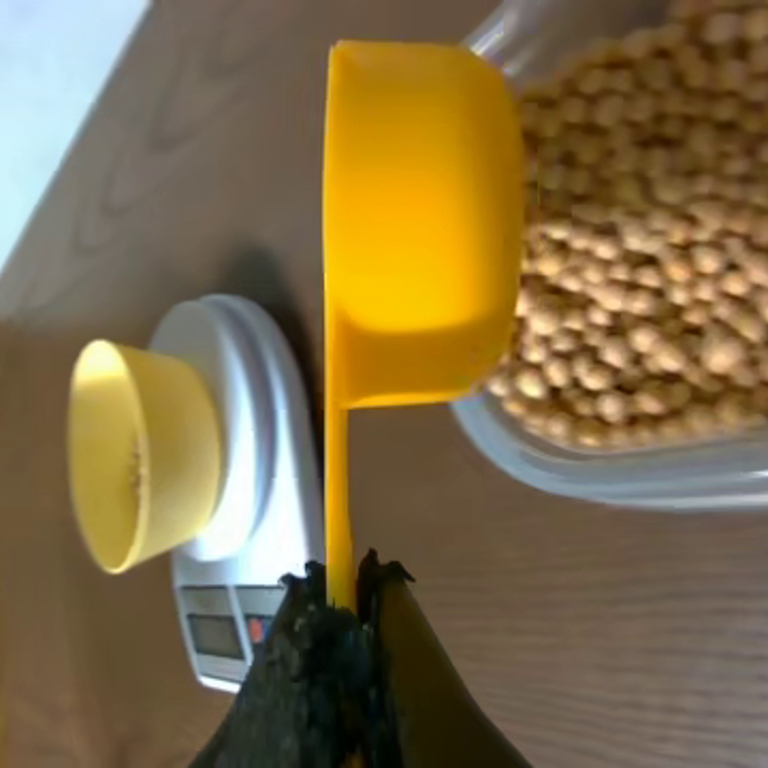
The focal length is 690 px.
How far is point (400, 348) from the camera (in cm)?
10.3
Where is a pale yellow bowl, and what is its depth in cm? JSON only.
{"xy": [146, 451], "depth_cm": 30.7}
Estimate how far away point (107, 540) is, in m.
0.38
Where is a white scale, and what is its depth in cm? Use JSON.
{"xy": [259, 540], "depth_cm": 34.7}
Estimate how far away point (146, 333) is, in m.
0.52
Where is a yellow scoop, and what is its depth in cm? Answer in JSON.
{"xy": [421, 131], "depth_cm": 10.1}
